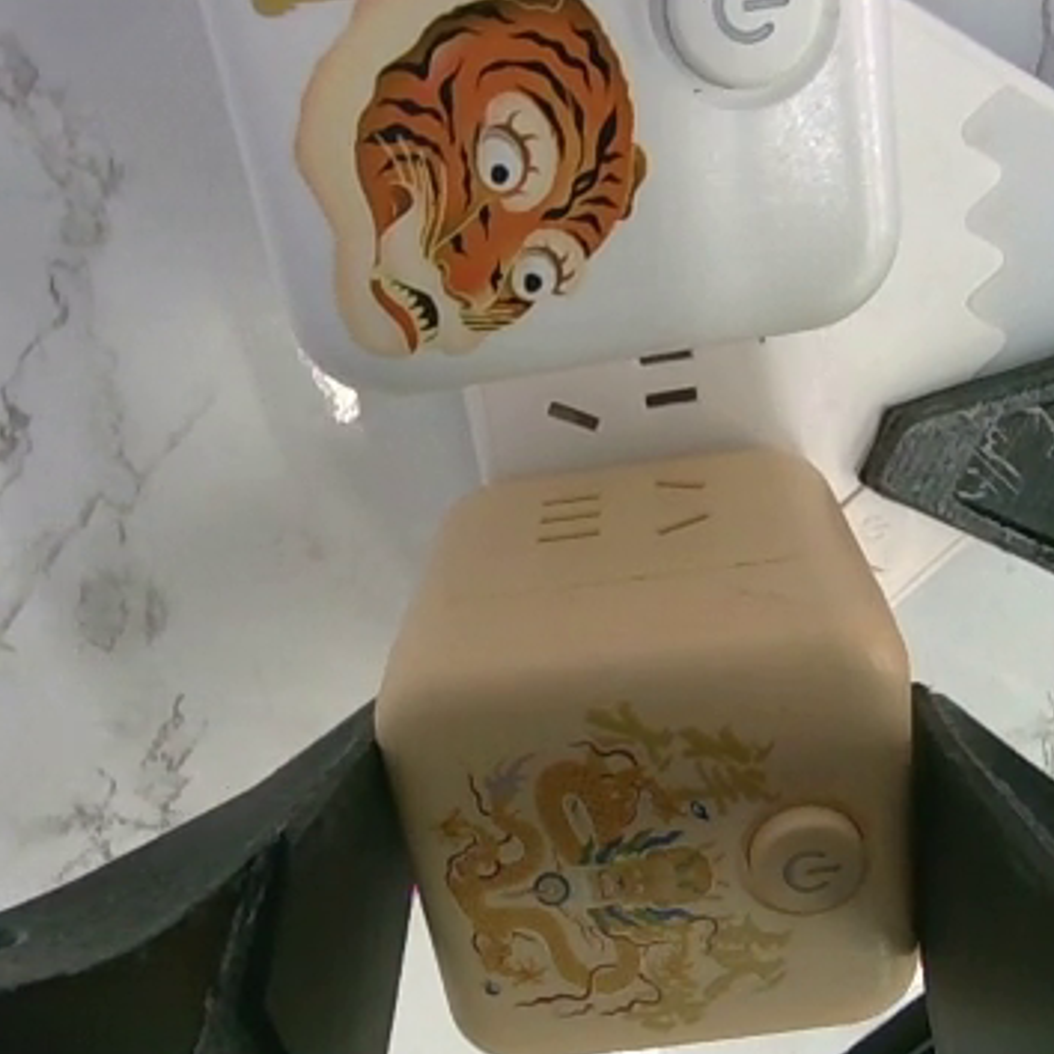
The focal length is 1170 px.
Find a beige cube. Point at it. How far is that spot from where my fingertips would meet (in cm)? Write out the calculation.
Where the fingertips would meet: at (662, 725), depth ~ 14.9 cm
Beige cube: at (641, 722), depth ~ 11.8 cm
Ahead = object depth - fingertip depth = 11.8 - 14.9 = -3.1 cm
Right of the fingertips ~ -0.2 cm
Down from the fingertips ~ -0.4 cm
Distance = sqrt(ahead**2 + right**2 + down**2) = sqrt((-3.1)**2 + (-0.2)**2 + (-0.4)**2) = 3.1 cm
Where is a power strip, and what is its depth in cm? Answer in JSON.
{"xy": [1052, 239], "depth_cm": 16.4}
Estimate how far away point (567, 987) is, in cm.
12.9
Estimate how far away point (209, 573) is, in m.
0.182
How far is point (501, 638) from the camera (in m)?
0.121
